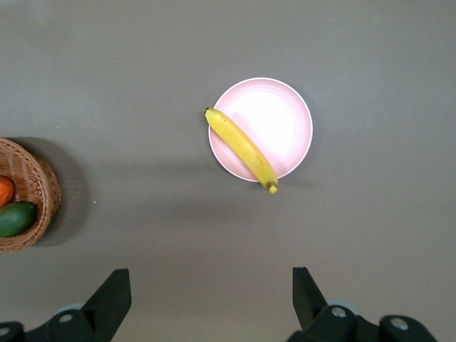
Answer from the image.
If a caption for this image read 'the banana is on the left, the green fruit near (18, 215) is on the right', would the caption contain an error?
yes

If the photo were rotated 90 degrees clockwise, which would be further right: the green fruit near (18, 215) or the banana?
the banana

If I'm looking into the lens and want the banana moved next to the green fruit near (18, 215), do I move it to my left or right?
right

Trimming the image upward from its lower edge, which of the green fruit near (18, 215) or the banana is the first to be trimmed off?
the green fruit

